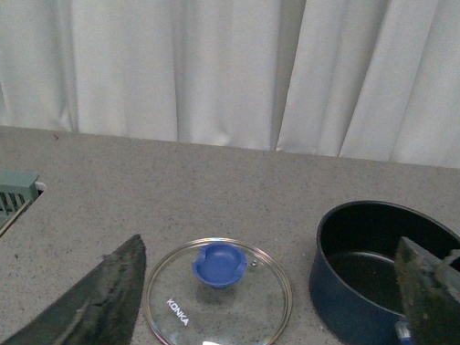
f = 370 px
how far left or right do the fingers have to go to be in line with the pot at (371, 276)
(in cm) No need to be exact.
Answer: Right 17 cm
How far must I push the gripper forward so the fingertips line up with the lid at (217, 298) (cm)? No need to be exact.
Answer: ~22 cm
Do we move right or left to line up with the lid at (217, 298)?
Answer: Left
In the picture from the camera on the wrist, what's the up/down difference between the pot at (371, 276) and the gripper's direction line (cm)? No need to be exact.
Answer: Down 27 cm
In the image seen by the wrist camera, must the arm shift upward or downward to aim at the lid at (217, 298)?
Answer: Down
